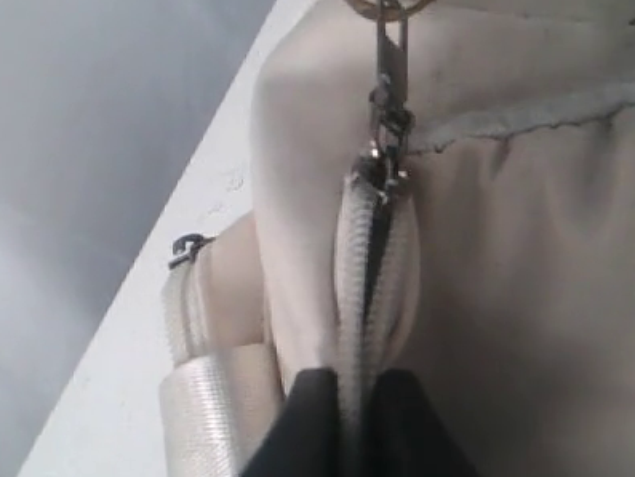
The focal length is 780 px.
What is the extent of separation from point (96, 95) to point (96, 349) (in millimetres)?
160

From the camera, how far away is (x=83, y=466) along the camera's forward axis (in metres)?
0.385

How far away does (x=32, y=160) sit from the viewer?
1.519 ft

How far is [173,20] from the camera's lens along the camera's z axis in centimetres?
51.3

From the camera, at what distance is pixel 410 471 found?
0.087 m

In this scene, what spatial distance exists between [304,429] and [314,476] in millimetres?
10

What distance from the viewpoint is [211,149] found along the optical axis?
43.4 centimetres

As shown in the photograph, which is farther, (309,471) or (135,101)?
(135,101)

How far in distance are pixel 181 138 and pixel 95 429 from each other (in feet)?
0.718

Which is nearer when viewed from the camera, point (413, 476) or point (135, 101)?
point (413, 476)

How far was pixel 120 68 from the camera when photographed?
19.39 inches

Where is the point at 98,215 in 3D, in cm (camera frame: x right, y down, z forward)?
(-13.9, -1.5, 50.5)

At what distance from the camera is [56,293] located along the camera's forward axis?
19.48 inches

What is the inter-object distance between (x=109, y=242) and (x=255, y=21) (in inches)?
7.35

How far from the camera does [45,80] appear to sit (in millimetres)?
456

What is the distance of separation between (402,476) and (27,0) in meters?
0.417

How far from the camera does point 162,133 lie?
1.727 feet

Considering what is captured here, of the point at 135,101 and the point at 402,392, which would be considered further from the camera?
the point at 135,101

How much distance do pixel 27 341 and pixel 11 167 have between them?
0.108m

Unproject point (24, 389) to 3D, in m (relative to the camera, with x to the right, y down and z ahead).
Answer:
(-0.178, 0.092, 0.493)

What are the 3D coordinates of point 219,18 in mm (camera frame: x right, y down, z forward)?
(-67, -151, 539)
